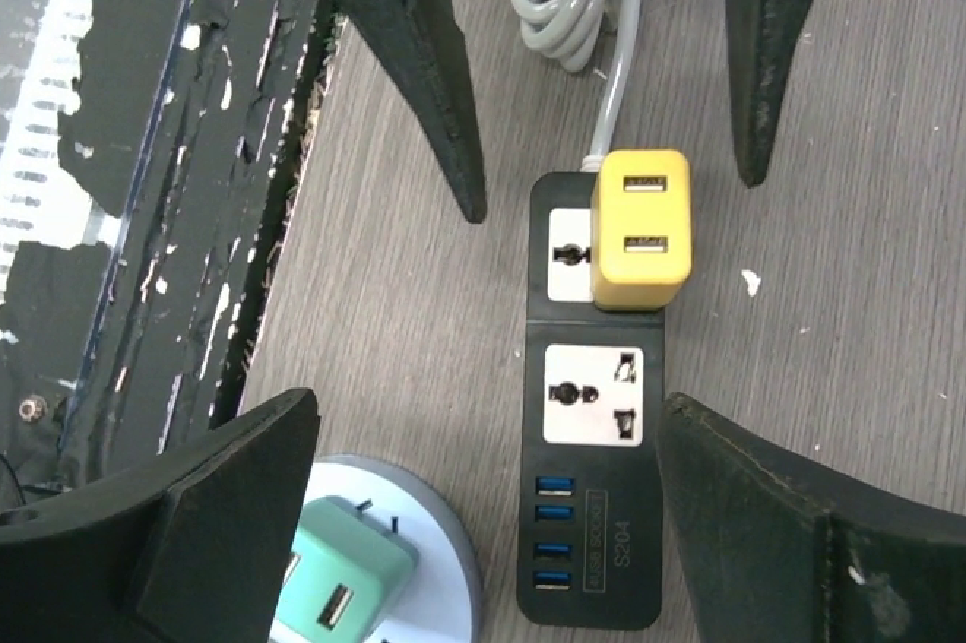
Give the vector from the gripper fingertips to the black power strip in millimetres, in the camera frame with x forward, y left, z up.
[69, -38, 0]
